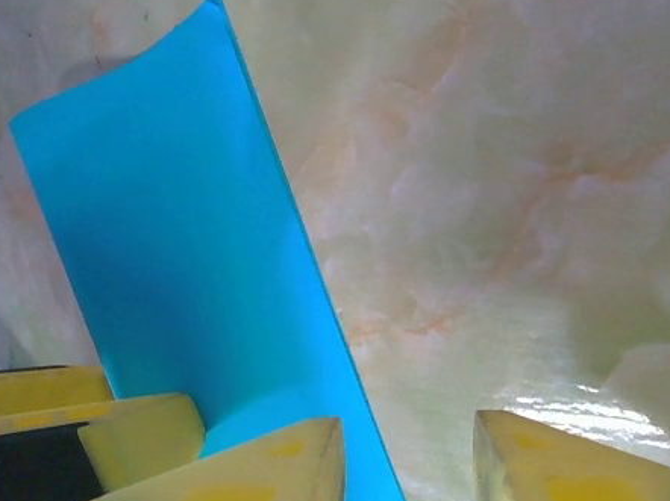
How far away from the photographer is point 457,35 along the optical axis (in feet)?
0.313

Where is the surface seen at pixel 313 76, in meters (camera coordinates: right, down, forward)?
(-0.004, -0.036, 0.121)

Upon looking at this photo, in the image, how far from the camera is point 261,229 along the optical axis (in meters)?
0.145

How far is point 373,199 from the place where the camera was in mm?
120

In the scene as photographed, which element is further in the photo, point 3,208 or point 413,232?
point 3,208

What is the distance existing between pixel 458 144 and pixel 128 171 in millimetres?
104

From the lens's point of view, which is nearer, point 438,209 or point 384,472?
point 438,209

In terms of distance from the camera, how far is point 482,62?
94 millimetres

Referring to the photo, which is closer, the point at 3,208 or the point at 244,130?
the point at 244,130

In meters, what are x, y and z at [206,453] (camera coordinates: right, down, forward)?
(-0.036, 0.057, 0.174)

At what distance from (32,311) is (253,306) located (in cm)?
17.3

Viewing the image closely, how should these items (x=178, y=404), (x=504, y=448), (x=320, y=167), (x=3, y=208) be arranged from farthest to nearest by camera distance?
(x=3, y=208) > (x=178, y=404) > (x=320, y=167) > (x=504, y=448)

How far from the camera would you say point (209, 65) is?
0.466 feet

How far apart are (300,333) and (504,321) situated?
0.056 metres

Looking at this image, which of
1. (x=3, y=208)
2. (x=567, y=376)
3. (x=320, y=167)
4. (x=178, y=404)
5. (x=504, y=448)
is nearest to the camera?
(x=504, y=448)

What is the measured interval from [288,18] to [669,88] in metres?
0.076

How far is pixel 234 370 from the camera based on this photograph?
0.163m

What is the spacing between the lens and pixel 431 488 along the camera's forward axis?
134 millimetres

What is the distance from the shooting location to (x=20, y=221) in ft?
0.856

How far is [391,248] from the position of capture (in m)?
0.120

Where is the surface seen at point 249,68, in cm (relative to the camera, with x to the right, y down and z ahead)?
(-1.9, -4.1, 13.4)
